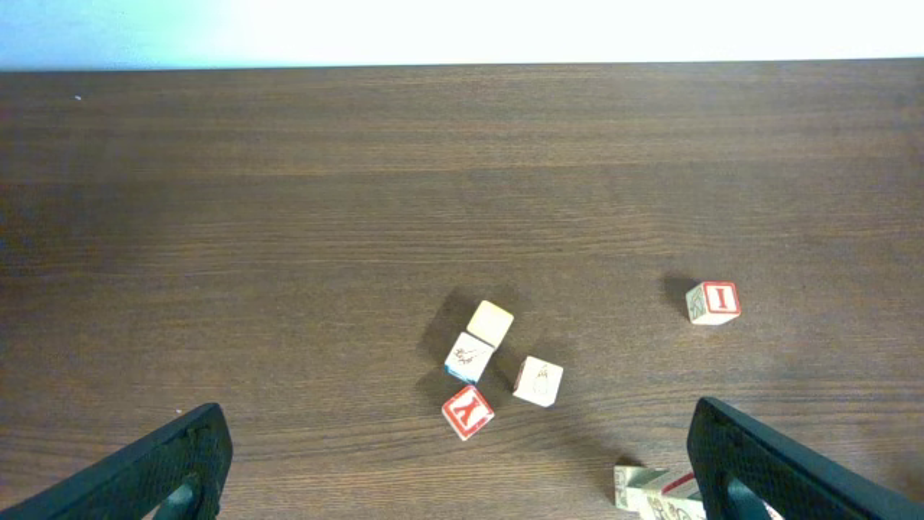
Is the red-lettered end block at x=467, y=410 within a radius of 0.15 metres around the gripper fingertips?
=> Nope.
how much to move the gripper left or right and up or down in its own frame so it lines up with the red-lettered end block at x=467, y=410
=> 0.003 metres to the right, then 0.191 metres down.
